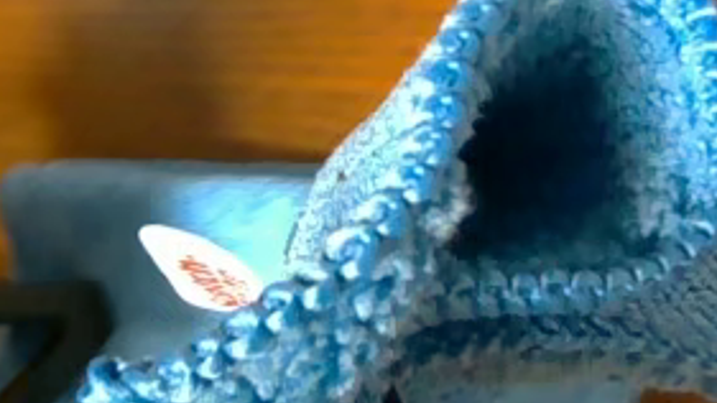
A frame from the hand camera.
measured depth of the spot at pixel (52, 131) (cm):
26.6
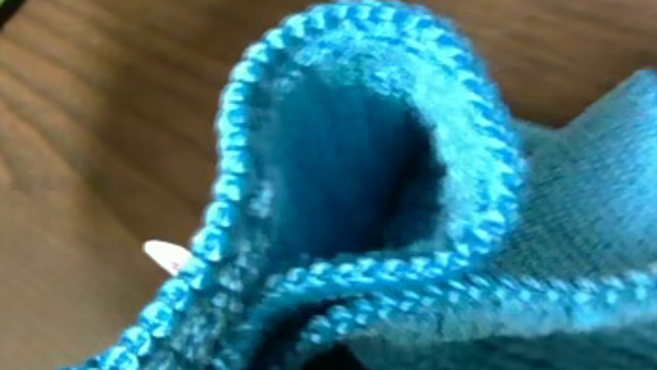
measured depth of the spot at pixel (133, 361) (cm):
6.9
